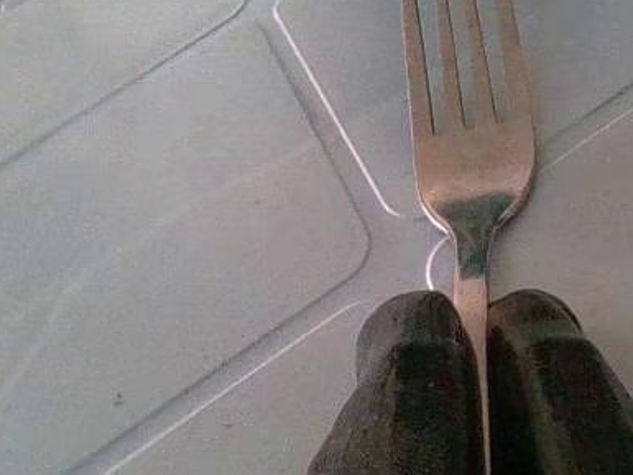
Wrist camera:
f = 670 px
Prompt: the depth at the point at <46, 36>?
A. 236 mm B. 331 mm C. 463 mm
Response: A.

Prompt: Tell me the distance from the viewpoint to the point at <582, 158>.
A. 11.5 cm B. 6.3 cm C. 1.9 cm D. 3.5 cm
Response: A.

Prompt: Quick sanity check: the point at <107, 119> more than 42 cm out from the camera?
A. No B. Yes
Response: A.

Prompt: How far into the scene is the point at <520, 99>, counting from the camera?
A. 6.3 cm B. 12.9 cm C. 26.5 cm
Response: B.

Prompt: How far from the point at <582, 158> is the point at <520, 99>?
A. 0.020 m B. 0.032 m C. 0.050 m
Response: A.

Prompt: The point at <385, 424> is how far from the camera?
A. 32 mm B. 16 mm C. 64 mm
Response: C.

